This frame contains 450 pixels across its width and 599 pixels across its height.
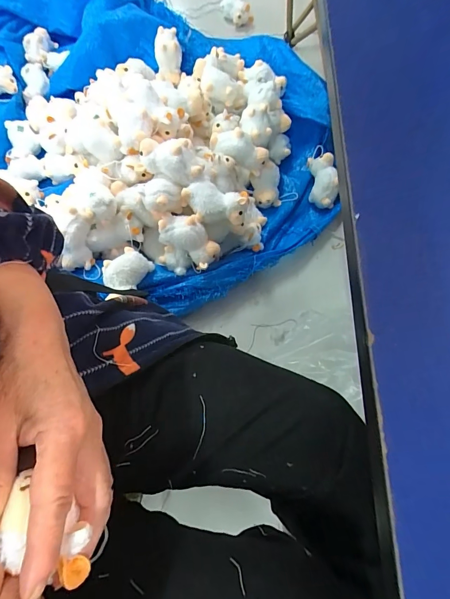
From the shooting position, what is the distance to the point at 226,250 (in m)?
0.756

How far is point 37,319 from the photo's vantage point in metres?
0.224

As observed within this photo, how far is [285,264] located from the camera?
816mm

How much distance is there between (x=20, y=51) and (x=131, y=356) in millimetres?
1070

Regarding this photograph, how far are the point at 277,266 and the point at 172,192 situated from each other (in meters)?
0.301

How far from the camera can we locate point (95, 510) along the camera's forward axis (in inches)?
7.65

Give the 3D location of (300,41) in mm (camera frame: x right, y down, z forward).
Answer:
(215, -731, 973)

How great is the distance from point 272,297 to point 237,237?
0.513 feet

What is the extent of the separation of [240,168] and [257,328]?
38.5cm

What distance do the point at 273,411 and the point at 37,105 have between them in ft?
3.269

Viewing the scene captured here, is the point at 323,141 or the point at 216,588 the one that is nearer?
the point at 216,588

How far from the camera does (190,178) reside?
0.648m

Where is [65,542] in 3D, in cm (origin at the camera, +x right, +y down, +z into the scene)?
(-8.3, 12.6, 17.8)

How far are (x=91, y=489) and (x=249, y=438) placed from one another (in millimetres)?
156

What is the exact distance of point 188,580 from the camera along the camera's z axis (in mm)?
246

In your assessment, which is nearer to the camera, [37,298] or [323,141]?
[37,298]

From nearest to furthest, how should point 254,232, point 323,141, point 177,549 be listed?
point 177,549 → point 254,232 → point 323,141

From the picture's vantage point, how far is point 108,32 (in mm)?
848

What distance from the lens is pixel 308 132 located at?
846mm

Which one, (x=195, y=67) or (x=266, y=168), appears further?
(x=195, y=67)

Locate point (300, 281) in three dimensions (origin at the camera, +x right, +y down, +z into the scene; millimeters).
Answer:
(171, -41, 786)

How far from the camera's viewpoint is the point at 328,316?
72.2cm

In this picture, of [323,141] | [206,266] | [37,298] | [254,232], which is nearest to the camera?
[37,298]
